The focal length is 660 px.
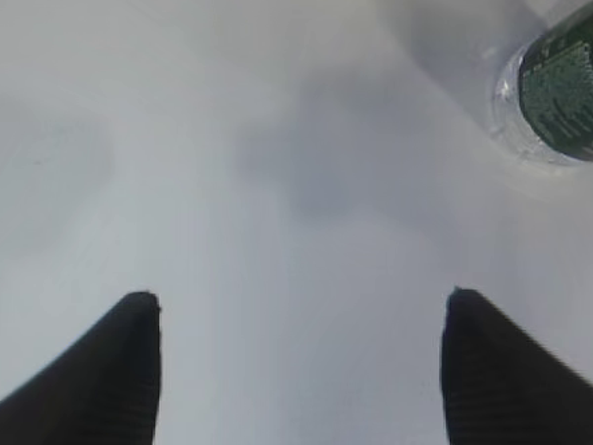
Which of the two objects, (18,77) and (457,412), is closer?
(457,412)

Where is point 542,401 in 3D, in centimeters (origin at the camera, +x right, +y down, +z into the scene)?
(3.0, 2.2, 8.5)

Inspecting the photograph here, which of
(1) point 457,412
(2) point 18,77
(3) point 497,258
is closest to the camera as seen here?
(1) point 457,412

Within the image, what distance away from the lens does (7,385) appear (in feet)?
0.84

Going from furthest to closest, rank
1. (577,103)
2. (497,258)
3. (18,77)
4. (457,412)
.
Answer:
1. (497,258)
2. (18,77)
3. (577,103)
4. (457,412)

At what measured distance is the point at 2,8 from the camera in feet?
0.86

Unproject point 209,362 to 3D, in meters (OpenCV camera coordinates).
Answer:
(-0.035, 0.055, 0.268)

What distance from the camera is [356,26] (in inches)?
11.37

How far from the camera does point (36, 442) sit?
0.07 metres

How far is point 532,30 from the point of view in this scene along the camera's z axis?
303mm

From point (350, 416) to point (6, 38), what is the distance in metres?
0.21

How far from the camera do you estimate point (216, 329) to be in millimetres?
269

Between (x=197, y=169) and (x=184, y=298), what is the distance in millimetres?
52

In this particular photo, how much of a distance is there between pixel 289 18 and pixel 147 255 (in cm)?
11.9

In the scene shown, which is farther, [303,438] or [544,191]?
[544,191]

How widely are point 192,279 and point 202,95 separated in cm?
7.7

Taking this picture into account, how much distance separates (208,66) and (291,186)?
6.3cm

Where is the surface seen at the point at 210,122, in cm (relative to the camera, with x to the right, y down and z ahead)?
(-3.6, -4.2, 27.4)

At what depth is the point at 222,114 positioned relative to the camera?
27.6 centimetres

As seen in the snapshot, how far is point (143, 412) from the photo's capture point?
0.359ft

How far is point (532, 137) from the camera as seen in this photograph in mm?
274

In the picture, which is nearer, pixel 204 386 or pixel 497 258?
pixel 204 386

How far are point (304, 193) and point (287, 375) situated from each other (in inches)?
2.93
